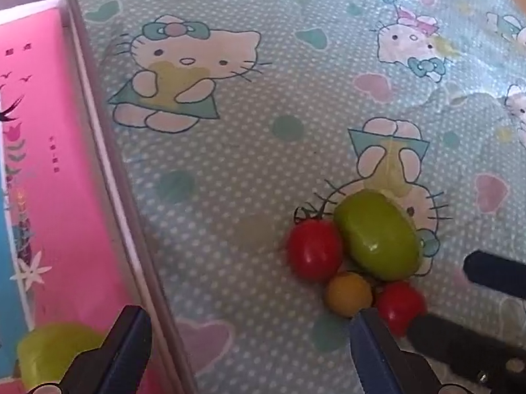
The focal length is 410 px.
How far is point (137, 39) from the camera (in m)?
0.256
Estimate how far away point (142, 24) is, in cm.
26.6
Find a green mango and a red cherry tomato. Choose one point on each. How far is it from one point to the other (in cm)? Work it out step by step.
Green mango: pixel (381, 241), depth: about 20.0 cm
Red cherry tomato: pixel (312, 250), depth: about 19.7 cm
Offset in the image plane: about 3.7 cm
Depth offset = 20.0 - 19.7 = 0.3 cm
Total distance = sqrt(offset in the image plane^2 + depth offset^2) = sqrt(3.7^2 + 0.3^2) = 3.7 cm
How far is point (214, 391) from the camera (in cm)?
16.9
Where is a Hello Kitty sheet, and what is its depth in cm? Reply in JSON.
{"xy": [290, 54], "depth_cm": 28.3}
